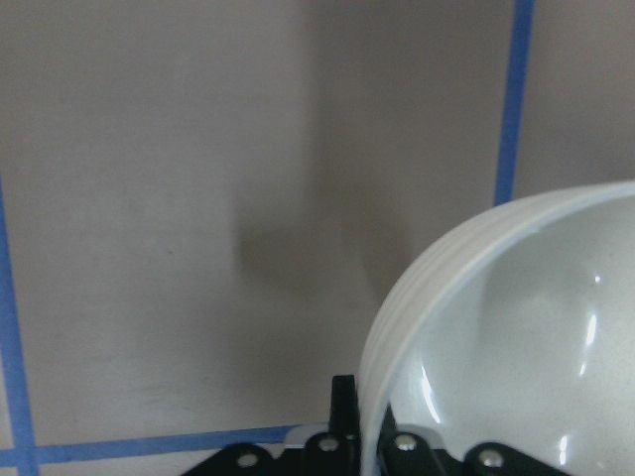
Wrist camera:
(1) In terms of depth, which comes first from the camera: the surface at (368, 314) or the surface at (500, 436)? Answer in a sentence.
Solution: Looking at the surface at (368, 314) and the surface at (500, 436), the camera sits closer to the surface at (500, 436).
(2) What's the range from the camera to the surface at (195, 62)? A rough figure will do. Answer in a sentence.
Solution: The estimated depth of the surface at (195, 62) from the camera is 21 centimetres.
(3) Quick sanity check: the surface at (524, 84) more than 40 centimetres out from the camera?
Solution: No.
(4) how far apart the surface at (195, 62) and the surface at (150, 44)
A rough figure will do. Answer in a sentence.
Solution: As the crow flies, the surface at (195, 62) to the surface at (150, 44) is 2 centimetres.
(5) i need the depth for the surface at (150, 44)
A rough figure will do. Answer in a sentence.
Solution: The image puts the surface at (150, 44) at a depth of 21 centimetres.
(6) What distance is the surface at (265, 180) from the camera at? A rough figure will do. Tell me briefly.
Solution: The camera depth at the surface at (265, 180) is 23 centimetres.
